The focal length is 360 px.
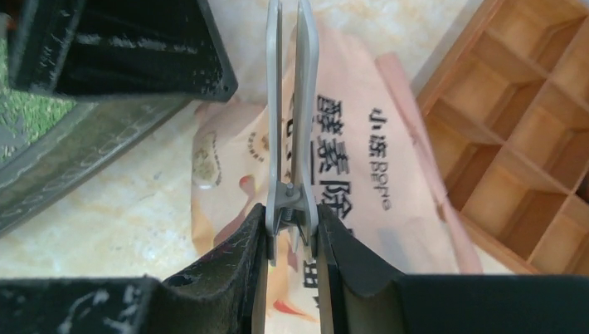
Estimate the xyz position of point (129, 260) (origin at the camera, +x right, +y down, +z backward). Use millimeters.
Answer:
(-162, 92, -358)

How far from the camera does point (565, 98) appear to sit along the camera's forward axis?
0.357 metres

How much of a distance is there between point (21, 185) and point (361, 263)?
0.926 ft

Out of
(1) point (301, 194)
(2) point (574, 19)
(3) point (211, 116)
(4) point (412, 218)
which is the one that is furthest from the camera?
(2) point (574, 19)

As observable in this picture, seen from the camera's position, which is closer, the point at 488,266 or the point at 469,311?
the point at 469,311

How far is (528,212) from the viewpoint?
37.4 cm

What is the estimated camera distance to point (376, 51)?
0.384m

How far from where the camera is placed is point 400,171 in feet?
0.770

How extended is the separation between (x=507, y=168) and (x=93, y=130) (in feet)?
1.288

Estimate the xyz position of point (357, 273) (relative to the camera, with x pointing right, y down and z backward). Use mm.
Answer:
(14, 23, -78)

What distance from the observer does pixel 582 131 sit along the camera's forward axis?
376 mm

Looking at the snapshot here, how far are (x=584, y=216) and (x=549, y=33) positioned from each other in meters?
0.204

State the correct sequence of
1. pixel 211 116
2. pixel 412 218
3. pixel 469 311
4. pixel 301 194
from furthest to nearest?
1. pixel 211 116
2. pixel 412 218
3. pixel 301 194
4. pixel 469 311

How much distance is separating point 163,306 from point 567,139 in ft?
1.570

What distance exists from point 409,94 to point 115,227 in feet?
0.984

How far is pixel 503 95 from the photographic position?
389mm

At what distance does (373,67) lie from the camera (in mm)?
245

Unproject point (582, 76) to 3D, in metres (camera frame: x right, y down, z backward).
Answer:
(0.332, -0.105, -0.396)

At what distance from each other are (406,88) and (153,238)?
275 mm

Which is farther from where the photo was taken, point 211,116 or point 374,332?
point 211,116

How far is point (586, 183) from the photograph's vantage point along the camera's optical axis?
1.127 feet

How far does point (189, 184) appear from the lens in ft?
1.195

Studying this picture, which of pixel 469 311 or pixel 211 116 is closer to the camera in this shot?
pixel 469 311
